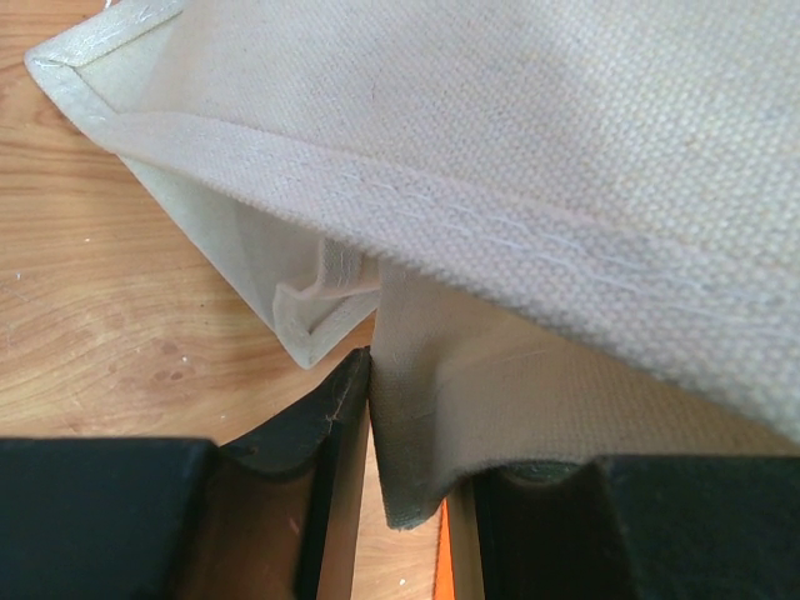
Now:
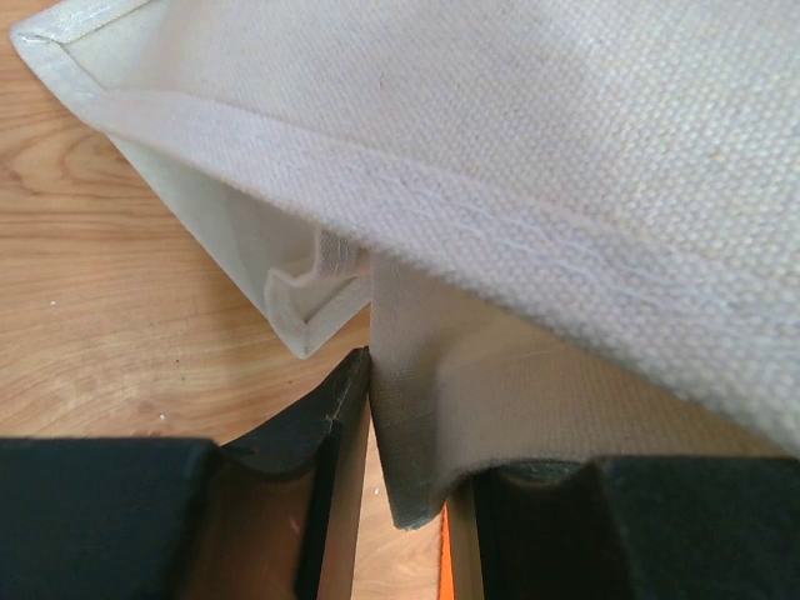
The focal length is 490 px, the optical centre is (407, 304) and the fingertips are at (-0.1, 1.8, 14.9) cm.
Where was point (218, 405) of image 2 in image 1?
[238, 351]
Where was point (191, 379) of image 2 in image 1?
[214, 324]
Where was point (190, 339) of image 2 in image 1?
[215, 284]
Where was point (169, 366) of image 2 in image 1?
[194, 310]
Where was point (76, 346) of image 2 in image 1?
[107, 284]
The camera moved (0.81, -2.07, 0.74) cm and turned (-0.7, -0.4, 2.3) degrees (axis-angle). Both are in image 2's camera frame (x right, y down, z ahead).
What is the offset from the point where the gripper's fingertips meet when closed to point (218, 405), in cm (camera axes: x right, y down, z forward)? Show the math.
In image 1: (238, 351)
Lens distortion: small
Corrected for the turn = (238, 351) rotated by (0.7, 0.4, -2.3) degrees = (244, 352)
Disparity in y = 352 - 405 = -53 px
Pixels from centre = 352 - 304 = 48 px
Depth = (focal length * move down - pixels from centre * move ahead) / disparity = (490 * (-2.07) - 48 * 0.74) / (-53) = (-1014.3 - 35.52) / (-53) = -1049.82 / (-53) = 19.8 cm
Right of the camera = (x - centre x) * depth / focal length = (218 - 407) * 19.8 / 490 = -7.6 cm
Down from the camera = (y - centre y) * depth / focal length = (405 - 304) * 19.8 / 490 = 4.1 cm
From the fingertips = (right, down, depth) - fingertips = (-7.6, 4.1, 19.8) - (-0.1, 1.8, 14.9) = (-7.5, 2.3, 4.9) cm
Between the fingers? no
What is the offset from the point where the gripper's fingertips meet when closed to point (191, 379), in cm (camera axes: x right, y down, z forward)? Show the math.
In image 1: (214, 324)
Lens distortion: small
Corrected for the turn = (214, 324) rotated by (0.7, 0.4, -2.3) degrees = (219, 326)
Disparity in y = 326 - 379 = -53 px
Pixels from centre = 326 - 304 = 22 px
Depth = (focal length * move down - pixels from centre * move ahead) / disparity = (490 * (-2.07) - 22 * 0.74) / (-53) = (-1014.3 - 16.28) / (-53) = -1030.58 / (-53) = 19.4 cm
Right of the camera = (x - centre x) * depth / focal length = (191 - 407) * 19.4 / 490 = -8.6 cm
Down from the camera = (y - centre y) * depth / focal length = (379 - 304) * 19.4 / 490 = 3.0 cm
From the fingertips = (right, down, depth) - fingertips = (-8.6, 3.0, 19.4) - (-0.1, 1.8, 14.9) = (-8.5, 1.2, 4.5) cm
Between the fingers? no
